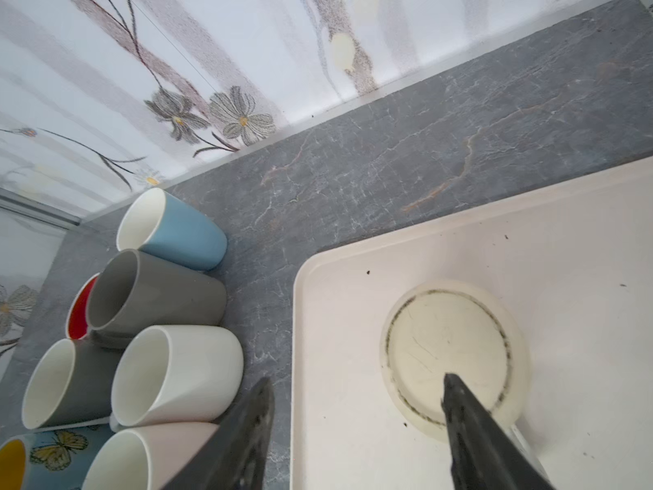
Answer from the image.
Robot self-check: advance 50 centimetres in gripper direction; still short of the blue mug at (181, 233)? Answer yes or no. no
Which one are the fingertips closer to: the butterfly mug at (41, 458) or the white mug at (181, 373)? the white mug
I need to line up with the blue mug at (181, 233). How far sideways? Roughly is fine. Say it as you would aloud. left twenty-one centimetres
